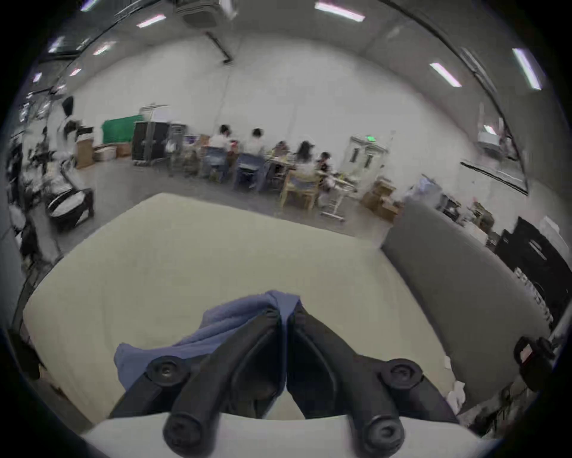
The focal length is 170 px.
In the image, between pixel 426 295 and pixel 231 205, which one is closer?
pixel 426 295

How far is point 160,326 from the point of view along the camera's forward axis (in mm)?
386

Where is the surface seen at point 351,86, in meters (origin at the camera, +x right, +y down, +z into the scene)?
(2.272, -4.921, 4.161)

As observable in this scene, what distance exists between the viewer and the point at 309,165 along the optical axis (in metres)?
2.635

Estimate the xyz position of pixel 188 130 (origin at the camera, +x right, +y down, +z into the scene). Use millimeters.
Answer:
(-3571, -3638, 4836)

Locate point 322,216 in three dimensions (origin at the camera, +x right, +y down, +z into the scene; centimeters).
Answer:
(73.3, -26.8, 331.0)

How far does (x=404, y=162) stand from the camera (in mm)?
5317

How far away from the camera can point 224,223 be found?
106.7cm

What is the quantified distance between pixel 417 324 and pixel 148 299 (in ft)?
4.068

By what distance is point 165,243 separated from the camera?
730 millimetres

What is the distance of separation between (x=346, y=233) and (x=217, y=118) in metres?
5.536

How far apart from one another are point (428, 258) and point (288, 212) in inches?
94.20

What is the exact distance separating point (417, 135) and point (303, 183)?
610.5cm

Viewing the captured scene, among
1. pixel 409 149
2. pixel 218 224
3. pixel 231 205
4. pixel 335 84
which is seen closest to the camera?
pixel 218 224

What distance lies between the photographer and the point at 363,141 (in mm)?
5080

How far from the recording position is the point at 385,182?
5263 millimetres

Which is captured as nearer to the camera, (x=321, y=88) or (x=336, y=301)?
(x=336, y=301)

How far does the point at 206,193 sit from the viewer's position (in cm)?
275.6

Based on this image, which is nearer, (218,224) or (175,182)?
(218,224)

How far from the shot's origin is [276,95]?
14.554 feet

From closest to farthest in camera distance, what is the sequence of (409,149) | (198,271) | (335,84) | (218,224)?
(198,271)
(218,224)
(335,84)
(409,149)

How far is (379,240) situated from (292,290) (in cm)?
296.8

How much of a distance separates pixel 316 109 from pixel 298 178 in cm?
375.6
